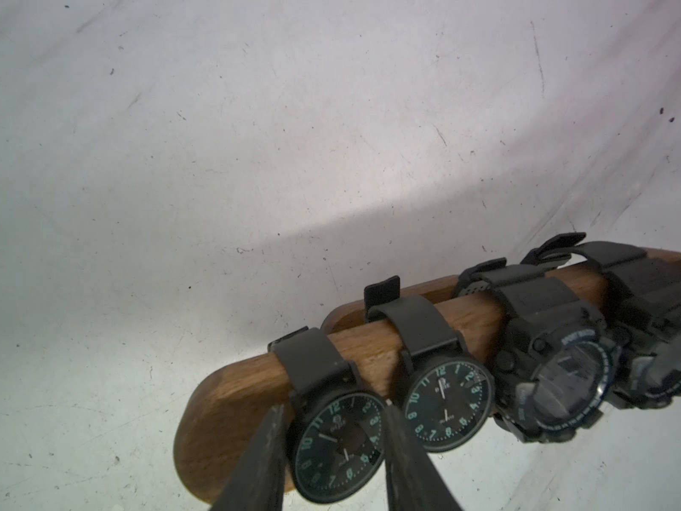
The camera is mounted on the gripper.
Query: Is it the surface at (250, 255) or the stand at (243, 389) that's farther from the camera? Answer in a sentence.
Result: Between the surface at (250, 255) and the stand at (243, 389), the one lying at greater depth is the surface at (250, 255).
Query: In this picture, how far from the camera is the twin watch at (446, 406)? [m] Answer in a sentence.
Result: Measured from the camera, the twin watch at (446, 406) is 0.105 metres away.
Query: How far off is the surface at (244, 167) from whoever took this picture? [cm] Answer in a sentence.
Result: Measured from the camera, the surface at (244, 167) is 18.4 centimetres away.
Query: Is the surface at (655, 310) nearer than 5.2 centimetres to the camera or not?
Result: no
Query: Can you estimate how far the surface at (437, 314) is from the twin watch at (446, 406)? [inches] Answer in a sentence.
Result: The vector from the twin watch at (446, 406) to the surface at (437, 314) has a length of 1.2 inches.
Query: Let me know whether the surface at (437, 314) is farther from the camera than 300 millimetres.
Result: no
